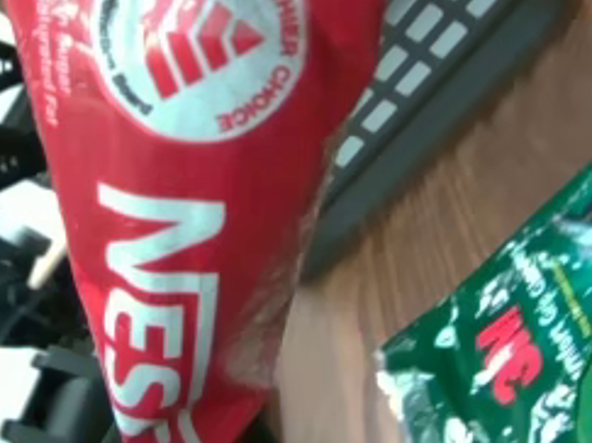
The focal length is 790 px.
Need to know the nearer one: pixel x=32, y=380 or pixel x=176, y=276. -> Pixel x=176, y=276.
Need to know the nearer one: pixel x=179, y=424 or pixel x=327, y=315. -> Pixel x=179, y=424.
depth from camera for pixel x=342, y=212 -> Around 63.4 centimeters.
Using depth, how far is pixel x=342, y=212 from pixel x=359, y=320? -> Around 9.8 centimeters.
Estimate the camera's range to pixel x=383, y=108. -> Around 57.7 centimeters.
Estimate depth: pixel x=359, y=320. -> Around 57.2 centimeters.
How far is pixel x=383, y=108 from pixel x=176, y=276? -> Around 52.7 centimeters.
